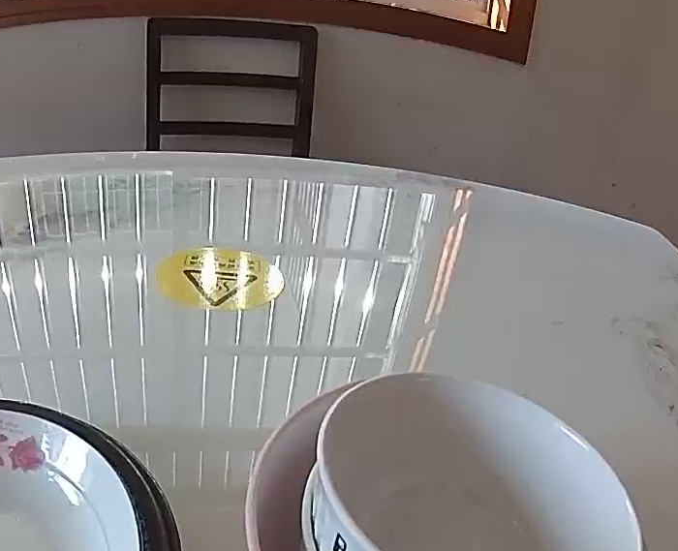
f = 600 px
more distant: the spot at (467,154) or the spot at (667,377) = the spot at (467,154)
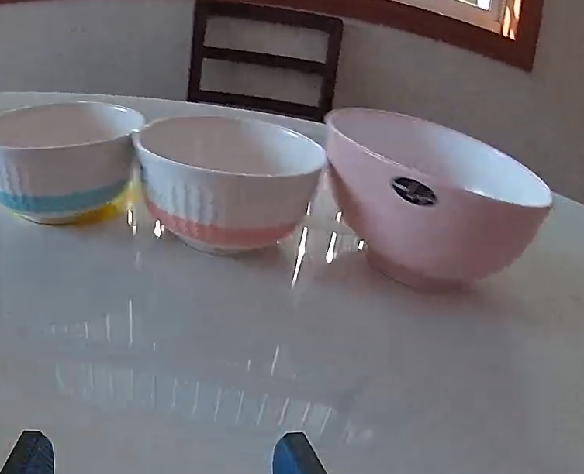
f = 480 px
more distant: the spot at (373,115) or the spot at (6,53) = the spot at (6,53)
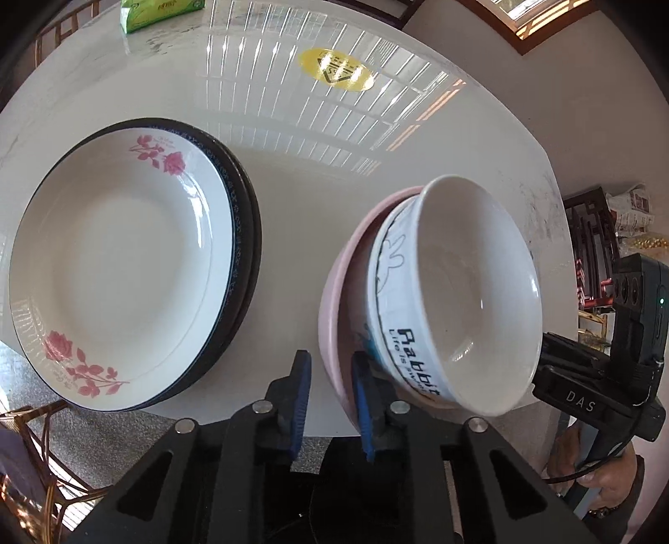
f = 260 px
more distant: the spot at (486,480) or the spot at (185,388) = the spot at (185,388)
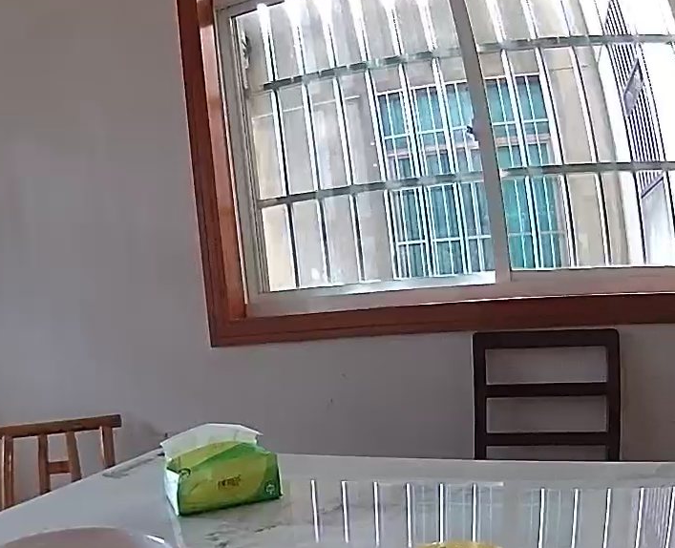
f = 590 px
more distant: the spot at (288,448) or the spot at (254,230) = the spot at (254,230)
